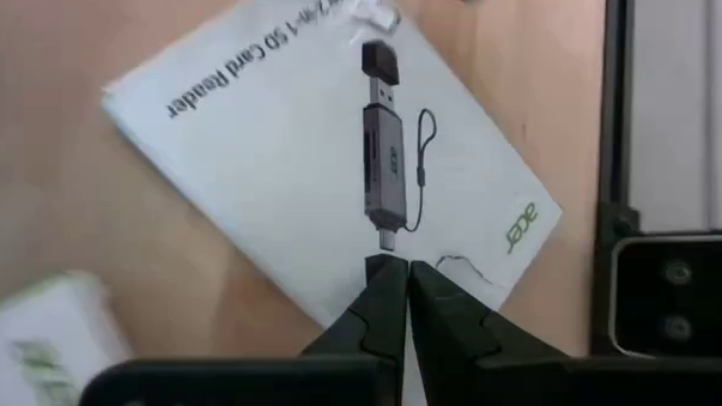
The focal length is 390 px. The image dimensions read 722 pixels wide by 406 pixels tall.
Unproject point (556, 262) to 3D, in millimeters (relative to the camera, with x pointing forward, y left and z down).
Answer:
(153, -79, 24)

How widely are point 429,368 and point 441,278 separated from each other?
0.021 meters

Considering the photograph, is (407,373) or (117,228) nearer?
(117,228)

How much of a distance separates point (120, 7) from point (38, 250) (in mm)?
68

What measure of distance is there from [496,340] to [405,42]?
0.110 m

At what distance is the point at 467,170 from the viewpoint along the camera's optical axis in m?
0.140

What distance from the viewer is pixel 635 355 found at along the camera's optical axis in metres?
0.134

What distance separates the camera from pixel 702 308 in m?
0.120

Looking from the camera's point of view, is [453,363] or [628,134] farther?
[628,134]

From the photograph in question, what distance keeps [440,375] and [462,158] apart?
86 mm

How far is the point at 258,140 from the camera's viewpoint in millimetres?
115

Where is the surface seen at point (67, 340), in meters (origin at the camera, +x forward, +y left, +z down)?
(0.089, 0.067, 0.032)

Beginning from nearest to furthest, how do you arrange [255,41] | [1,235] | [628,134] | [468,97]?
[1,235] < [255,41] < [468,97] < [628,134]

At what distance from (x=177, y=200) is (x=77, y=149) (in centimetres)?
2.7

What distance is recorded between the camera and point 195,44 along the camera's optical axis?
11.3cm

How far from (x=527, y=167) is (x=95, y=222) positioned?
144mm

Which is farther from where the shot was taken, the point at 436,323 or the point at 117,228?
the point at 117,228

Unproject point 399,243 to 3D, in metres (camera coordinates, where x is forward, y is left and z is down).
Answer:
(0.127, -0.013, 0.013)

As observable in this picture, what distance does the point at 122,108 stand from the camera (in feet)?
0.337

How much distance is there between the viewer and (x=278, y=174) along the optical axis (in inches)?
4.56

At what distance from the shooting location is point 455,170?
0.138 metres

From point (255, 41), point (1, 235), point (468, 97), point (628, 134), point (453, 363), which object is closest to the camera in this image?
point (453, 363)

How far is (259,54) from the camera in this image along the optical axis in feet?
0.389
